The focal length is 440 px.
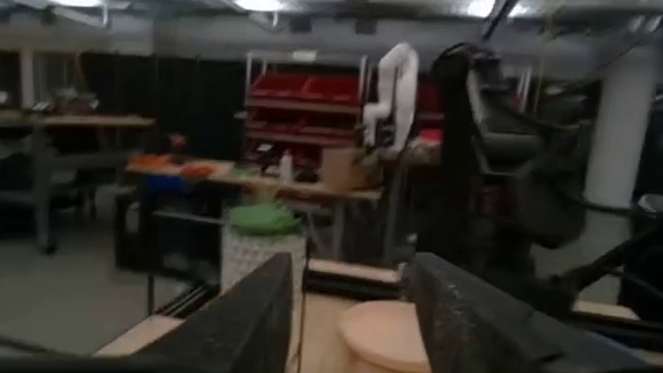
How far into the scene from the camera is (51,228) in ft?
11.80

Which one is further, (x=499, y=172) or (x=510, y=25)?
(x=510, y=25)

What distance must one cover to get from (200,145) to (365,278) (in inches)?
149.65

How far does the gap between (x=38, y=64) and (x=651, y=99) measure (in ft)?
20.85

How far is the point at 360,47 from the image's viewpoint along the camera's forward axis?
16.038ft

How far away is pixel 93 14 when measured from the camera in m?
4.95

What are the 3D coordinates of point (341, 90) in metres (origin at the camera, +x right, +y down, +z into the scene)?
(0.090, -0.918, 4.294)

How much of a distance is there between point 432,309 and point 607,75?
542.5 centimetres

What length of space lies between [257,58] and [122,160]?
1912 mm

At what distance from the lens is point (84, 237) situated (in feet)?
12.69

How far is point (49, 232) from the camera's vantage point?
11.428ft

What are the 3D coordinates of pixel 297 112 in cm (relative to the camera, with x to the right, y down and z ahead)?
(-32.9, -70.4, 425.7)

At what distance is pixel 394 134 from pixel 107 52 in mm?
3578

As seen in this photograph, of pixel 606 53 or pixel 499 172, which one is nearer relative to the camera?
pixel 499 172

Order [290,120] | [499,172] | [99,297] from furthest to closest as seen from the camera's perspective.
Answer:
1. [290,120]
2. [99,297]
3. [499,172]

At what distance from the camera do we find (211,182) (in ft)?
10.12

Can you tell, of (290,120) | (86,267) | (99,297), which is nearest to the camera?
(99,297)

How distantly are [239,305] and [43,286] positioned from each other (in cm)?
329.6

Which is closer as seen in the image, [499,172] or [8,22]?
[499,172]

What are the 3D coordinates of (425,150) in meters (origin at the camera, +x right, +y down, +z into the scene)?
(0.589, -0.221, 2.797)

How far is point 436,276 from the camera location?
91mm

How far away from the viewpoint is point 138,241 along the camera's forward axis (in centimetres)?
319.9

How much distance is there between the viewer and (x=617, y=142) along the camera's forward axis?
15.174 ft
